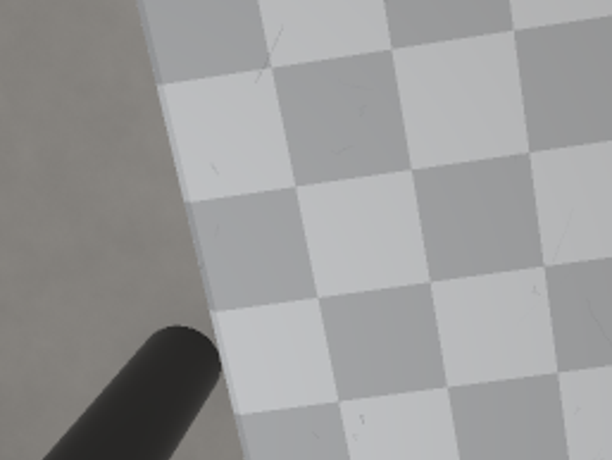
- Can you estimate how far the surface at <482, 41> is from the surface at <239, 41>?
- About 4.8 centimetres.
- Check whether the surface at <89, 137> lies at a greater depth than the surface at <482, 41>. Reply YES or NO.
- YES
- From the surface at <5, 110>, how far is the surface at <139, 365>?
- Estimated: 30.4 centimetres.
- Please compute the straight-line distance between the surface at <301, 194> and the surface at <89, 137>.
- Close to 94.1 centimetres.
- Can you see whether the surface at <239, 41> or the surface at <139, 365> is farther from the camera?
- The surface at <139, 365> lies farther out.
- Who's farther from the camera here, the surface at <301, 194> or the surface at <5, 110>?
- The surface at <5, 110> sits farther back.
